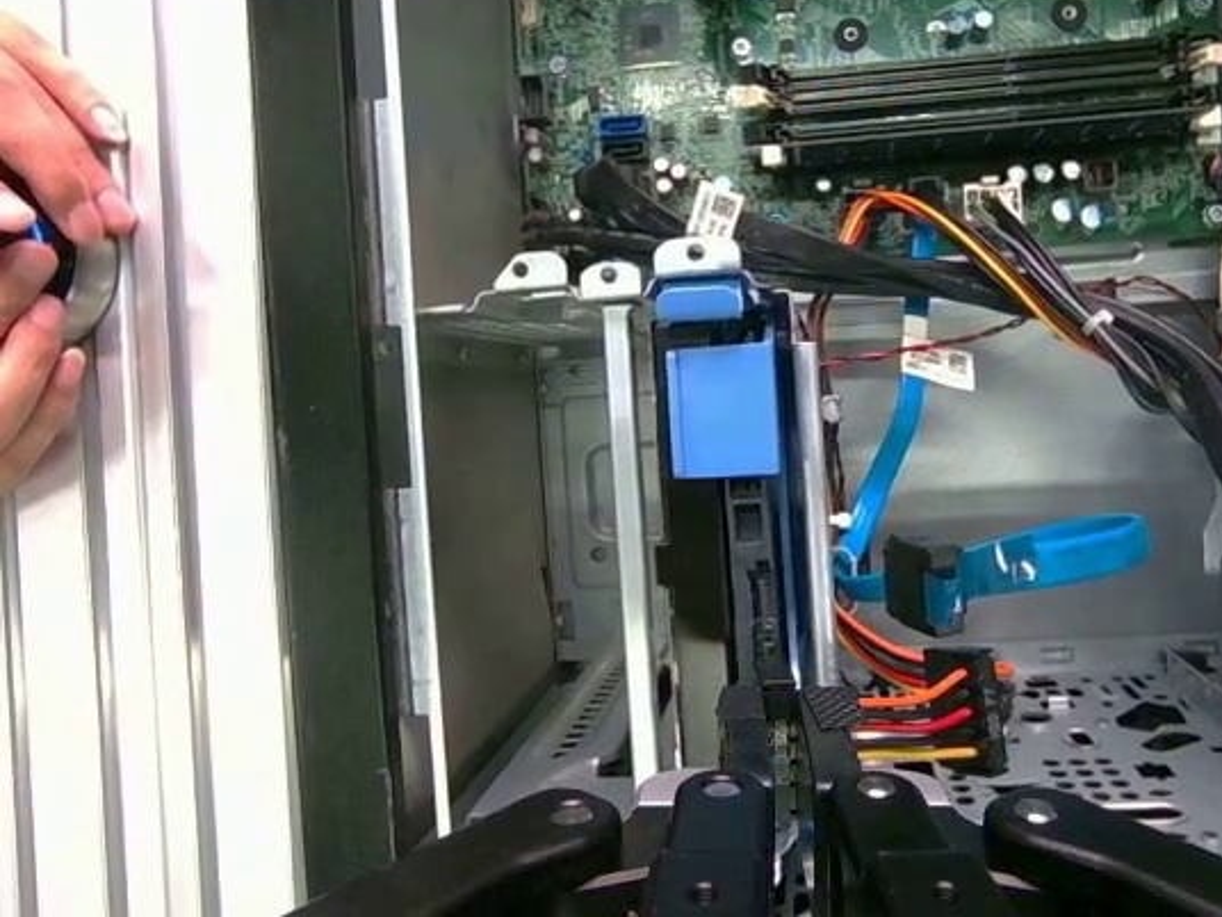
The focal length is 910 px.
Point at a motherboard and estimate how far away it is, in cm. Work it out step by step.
Pixel: (792, 14)
Edges: (518, 34), (1218, 34)
Apparent span = 1218 - 518 = 700 px
Actual span ≈ 24.2 cm
Distance from the camera = focal length × actual span / apparent span = 910 × 24.2 / 700 = 31.5 cm
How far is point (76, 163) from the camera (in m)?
0.338
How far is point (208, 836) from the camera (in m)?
0.362
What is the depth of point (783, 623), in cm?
18.7
